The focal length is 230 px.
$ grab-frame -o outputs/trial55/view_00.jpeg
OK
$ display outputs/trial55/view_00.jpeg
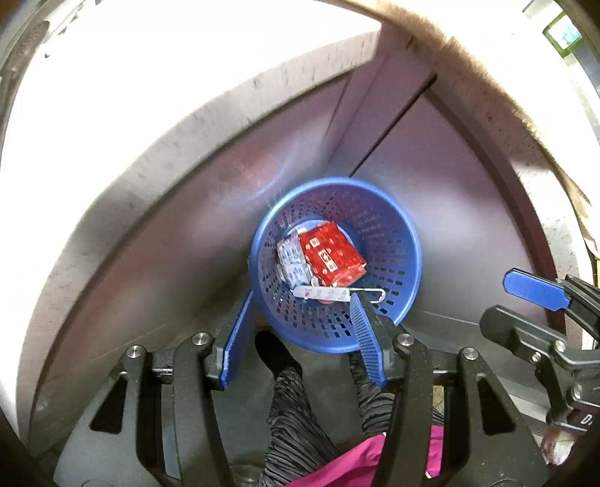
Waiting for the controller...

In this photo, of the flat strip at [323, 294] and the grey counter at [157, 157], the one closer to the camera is the grey counter.
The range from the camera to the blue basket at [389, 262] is 0.393 m.
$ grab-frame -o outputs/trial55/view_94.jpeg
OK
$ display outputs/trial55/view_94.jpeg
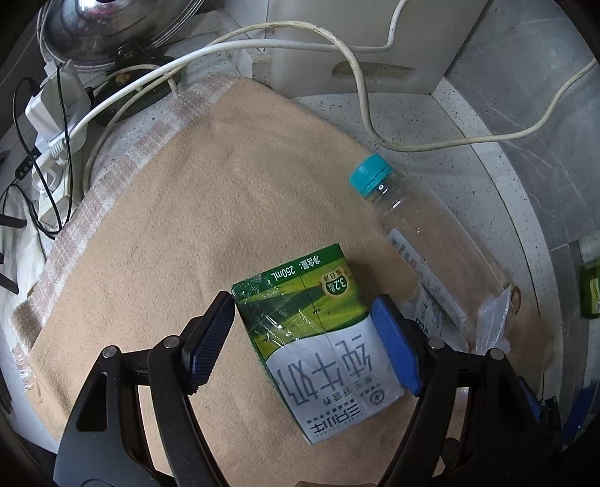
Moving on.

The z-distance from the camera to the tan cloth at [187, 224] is 0.156 m.
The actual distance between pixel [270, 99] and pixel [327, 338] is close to 0.205 m.
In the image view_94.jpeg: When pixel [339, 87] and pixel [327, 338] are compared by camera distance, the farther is pixel [339, 87].
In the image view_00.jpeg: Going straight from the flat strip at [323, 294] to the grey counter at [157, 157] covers 0.414 m.
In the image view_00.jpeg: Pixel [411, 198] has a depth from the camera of 0.288 m.
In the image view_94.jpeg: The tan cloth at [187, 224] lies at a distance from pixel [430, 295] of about 0.190 m.
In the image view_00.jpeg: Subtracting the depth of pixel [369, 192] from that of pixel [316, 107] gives -0.157 m.
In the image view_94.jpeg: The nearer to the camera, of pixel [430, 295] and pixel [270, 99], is pixel [430, 295].
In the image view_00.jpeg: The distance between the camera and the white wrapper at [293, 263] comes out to 0.494 m.
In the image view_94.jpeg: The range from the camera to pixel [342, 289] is 0.118 m.
